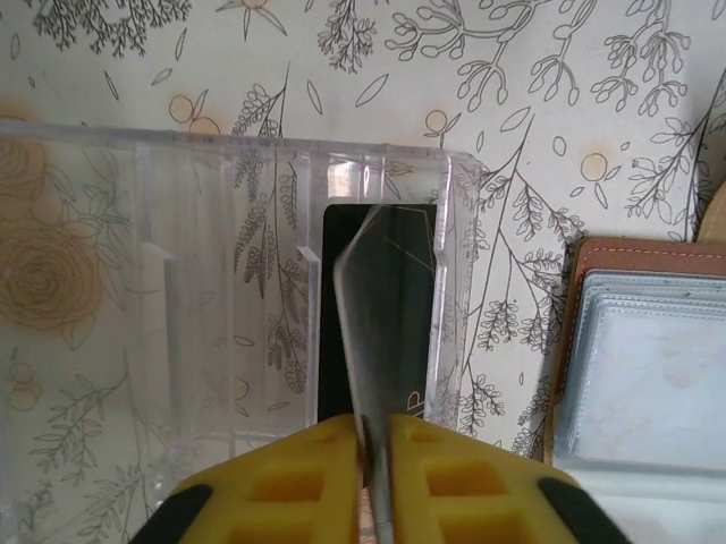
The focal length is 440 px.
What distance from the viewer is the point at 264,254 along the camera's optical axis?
6.01 inches

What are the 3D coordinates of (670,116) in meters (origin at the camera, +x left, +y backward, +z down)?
(-0.099, -0.143, -0.051)

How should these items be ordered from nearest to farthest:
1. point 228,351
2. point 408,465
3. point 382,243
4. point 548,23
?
point 408,465, point 382,243, point 548,23, point 228,351

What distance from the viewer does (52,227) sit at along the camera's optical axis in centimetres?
15.2

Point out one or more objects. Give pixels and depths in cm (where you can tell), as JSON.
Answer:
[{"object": "dark credit card", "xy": [413, 251], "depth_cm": 11.5}, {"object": "clear plastic tray", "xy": [204, 283]}, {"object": "grey credit card", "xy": [380, 329]}]

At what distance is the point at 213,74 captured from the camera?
0.142 meters

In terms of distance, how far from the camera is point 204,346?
15.9 centimetres

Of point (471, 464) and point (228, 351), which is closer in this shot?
point (471, 464)

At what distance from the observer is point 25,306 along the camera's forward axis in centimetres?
15.8

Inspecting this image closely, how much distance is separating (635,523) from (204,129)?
0.674ft

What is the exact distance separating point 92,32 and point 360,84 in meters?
0.087

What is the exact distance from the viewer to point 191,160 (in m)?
0.147

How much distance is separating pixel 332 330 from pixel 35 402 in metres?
0.133

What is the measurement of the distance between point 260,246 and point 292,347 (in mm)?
38

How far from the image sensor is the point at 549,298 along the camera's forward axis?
155mm

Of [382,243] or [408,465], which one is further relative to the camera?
[382,243]

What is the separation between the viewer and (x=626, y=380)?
5.73 inches

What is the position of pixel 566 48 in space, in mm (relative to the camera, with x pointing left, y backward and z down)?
(-63, -139, -71)
